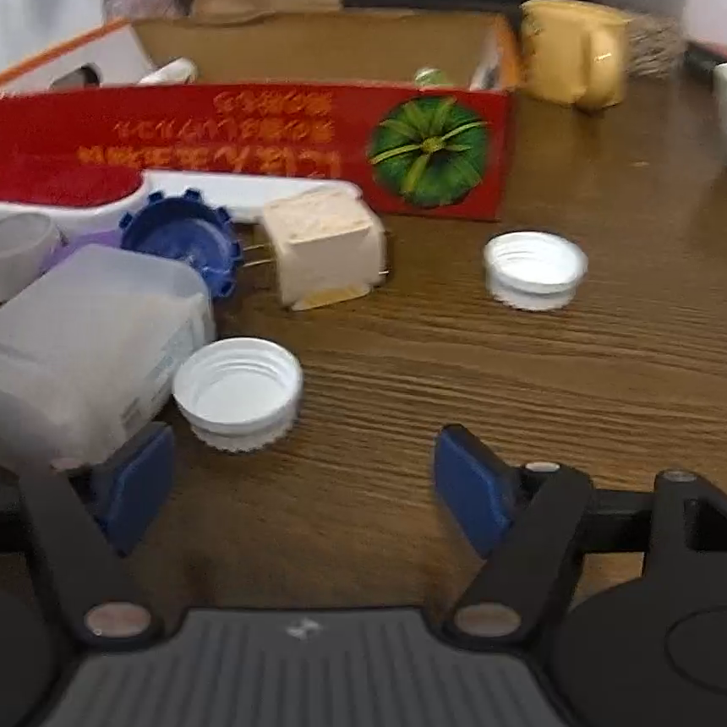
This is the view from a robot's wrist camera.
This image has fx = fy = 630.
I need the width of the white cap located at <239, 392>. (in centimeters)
Close to 4.1 cm.
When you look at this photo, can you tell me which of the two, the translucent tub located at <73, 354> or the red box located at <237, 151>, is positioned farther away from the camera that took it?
The red box sits farther back.
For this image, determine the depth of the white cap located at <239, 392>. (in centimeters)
It's about 19.8 cm away.
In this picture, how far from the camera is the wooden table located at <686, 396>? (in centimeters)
Maybe 20.3 cm.
